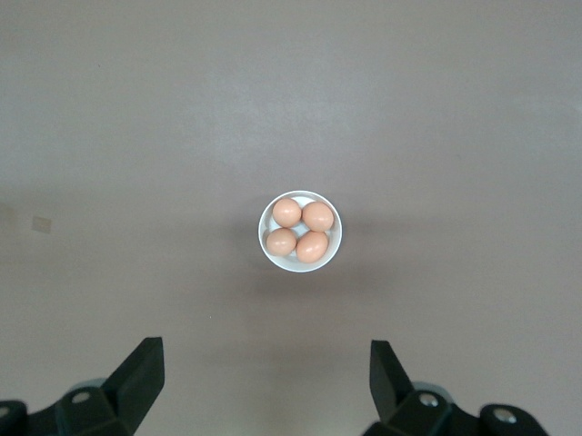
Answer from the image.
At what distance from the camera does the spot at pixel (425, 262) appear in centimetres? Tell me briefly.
The spot at pixel (425, 262) sits about 56.1 centimeters away.
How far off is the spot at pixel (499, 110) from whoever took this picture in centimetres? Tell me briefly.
About 52.3 centimeters.
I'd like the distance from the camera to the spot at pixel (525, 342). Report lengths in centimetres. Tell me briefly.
Maybe 58.2 centimeters.
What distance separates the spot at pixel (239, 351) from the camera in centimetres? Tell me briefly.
58.6 centimeters or so.
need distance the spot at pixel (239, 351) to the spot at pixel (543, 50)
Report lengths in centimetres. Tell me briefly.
Straight line: 65.8 centimeters.
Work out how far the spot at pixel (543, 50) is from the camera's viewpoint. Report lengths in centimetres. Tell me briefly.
51.0 centimeters.
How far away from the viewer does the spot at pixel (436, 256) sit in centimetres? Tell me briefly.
55.9 centimeters, roughly.
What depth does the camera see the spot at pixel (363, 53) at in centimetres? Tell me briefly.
Looks like 51.1 centimeters.
